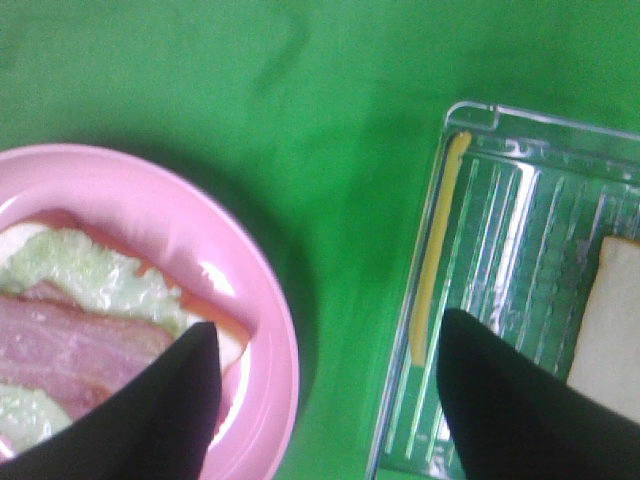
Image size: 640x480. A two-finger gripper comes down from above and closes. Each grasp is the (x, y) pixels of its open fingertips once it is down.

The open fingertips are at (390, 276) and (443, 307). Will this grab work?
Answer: Yes

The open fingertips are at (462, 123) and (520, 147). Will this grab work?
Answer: No

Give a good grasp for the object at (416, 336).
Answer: [[362, 262], [471, 305]]

